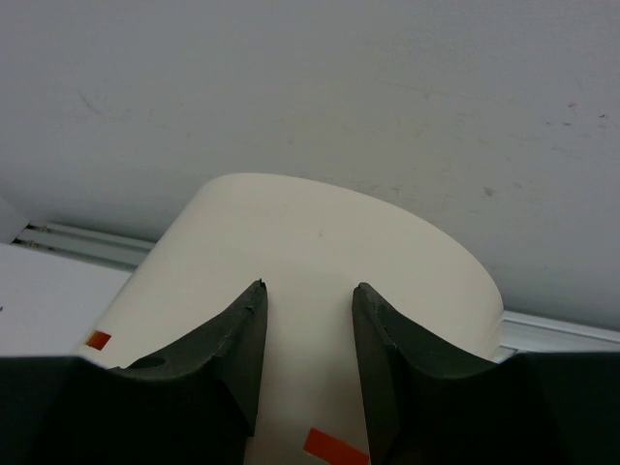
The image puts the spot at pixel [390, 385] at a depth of 0.078m.
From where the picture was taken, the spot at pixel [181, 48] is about 0.296m away.
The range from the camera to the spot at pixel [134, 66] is 0.326m.
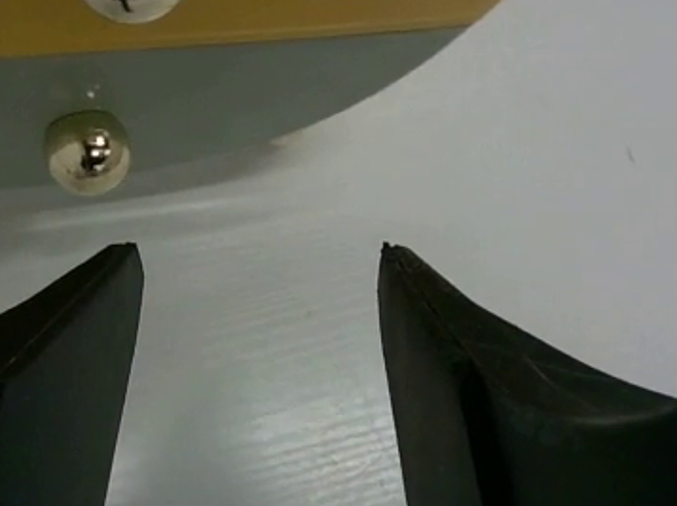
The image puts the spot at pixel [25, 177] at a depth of 0.206m.
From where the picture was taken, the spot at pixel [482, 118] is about 0.324m away.
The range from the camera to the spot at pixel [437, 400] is 0.100m.
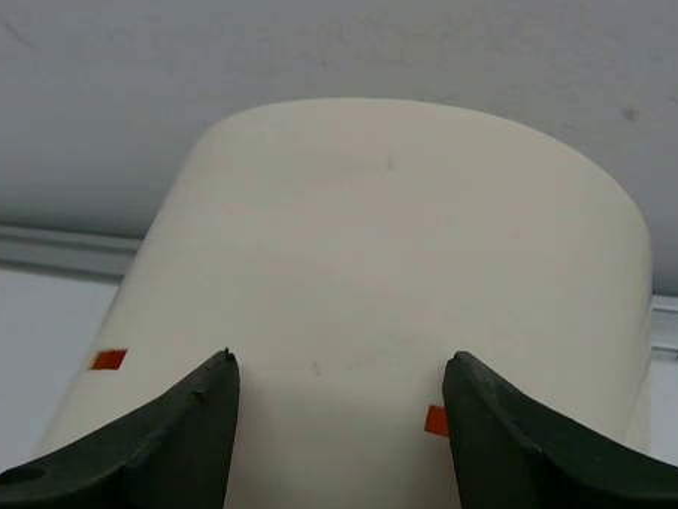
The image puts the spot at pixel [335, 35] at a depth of 0.331m.
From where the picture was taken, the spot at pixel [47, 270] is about 0.584m away.
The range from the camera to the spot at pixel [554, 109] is 0.327m.
